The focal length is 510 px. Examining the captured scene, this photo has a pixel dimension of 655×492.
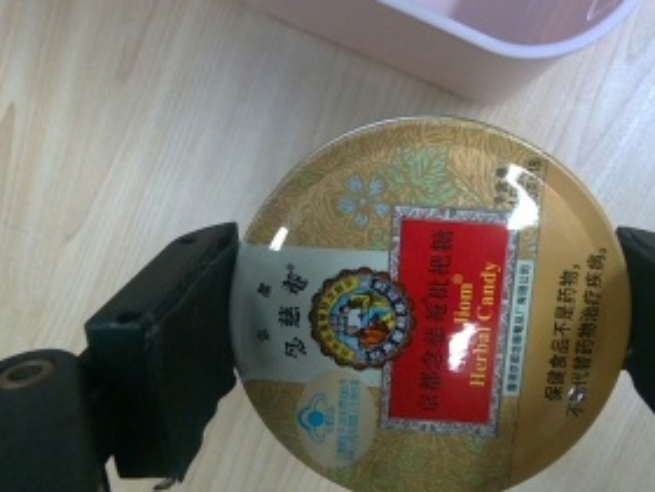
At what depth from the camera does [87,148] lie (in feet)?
0.914

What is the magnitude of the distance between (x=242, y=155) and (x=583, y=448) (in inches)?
8.97

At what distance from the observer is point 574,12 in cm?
21.5

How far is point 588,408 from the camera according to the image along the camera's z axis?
8.4 cm

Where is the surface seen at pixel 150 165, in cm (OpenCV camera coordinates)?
(-9.1, -4.2, 27.2)

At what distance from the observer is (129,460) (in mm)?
74

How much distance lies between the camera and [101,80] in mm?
270

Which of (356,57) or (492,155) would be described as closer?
(492,155)

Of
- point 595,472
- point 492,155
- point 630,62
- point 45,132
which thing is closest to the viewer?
point 492,155

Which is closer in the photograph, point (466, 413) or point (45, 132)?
point (466, 413)

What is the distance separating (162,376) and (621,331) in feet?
0.239

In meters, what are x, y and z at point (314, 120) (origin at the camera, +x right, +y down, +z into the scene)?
(-0.006, -0.061, 0.249)

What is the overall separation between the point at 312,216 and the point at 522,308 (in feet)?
0.127

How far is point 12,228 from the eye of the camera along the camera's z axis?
0.297 meters

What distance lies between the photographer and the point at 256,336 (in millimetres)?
91

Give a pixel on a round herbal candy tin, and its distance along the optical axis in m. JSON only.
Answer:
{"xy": [431, 312], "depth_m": 0.085}

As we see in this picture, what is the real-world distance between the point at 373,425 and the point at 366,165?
4.5 cm

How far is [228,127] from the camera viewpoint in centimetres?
26.0
